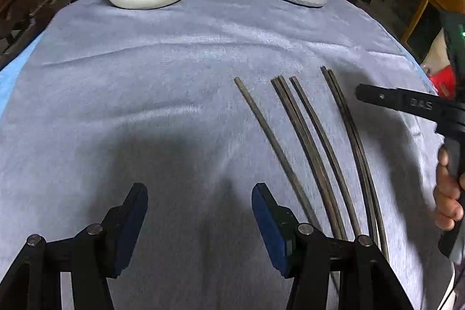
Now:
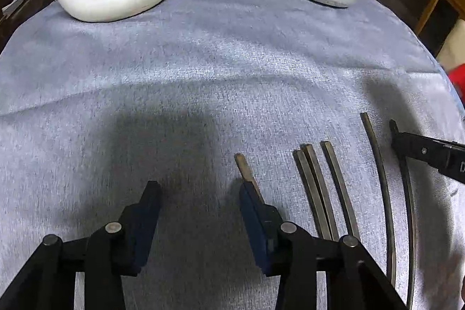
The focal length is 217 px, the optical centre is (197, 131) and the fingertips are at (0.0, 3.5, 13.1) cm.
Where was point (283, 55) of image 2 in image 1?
[264, 32]
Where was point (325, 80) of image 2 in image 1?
[293, 47]
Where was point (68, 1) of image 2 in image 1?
out of view
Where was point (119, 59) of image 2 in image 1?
[157, 30]
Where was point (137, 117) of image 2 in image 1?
[173, 59]
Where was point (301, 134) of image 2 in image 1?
[275, 72]
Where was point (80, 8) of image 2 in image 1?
out of view
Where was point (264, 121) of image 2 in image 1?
[251, 64]
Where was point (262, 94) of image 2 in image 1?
[250, 50]
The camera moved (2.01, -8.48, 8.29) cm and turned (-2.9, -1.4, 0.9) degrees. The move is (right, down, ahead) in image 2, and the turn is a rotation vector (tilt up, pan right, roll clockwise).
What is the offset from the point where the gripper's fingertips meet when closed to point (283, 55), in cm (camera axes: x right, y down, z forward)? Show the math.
In image 1: (264, 32)
Lens distortion: too large to triangulate
Depth by eye ≈ 18.1 cm
Right of the camera ≈ 7.9 cm
Down from the camera ≈ -7.1 cm
Offset = (right, down, depth) - fingertips = (7.9, -7.1, 18.1) - (0.0, 3.5, 13.1) = (7.9, -10.6, 5.0) cm
Is that point where the fingertips would close? no
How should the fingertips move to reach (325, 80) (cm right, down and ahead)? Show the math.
In image 1: (293, 47)
Lens distortion: too large to triangulate
Depth by eye ≈ 16.9 cm
Right of the camera ≈ 11.7 cm
Down from the camera ≈ -4.7 cm
Offset = (right, down, depth) - fingertips = (11.7, -4.7, 16.9) - (0.0, 3.5, 13.1) = (11.7, -8.2, 3.8) cm
Is that point where the fingertips would close? no
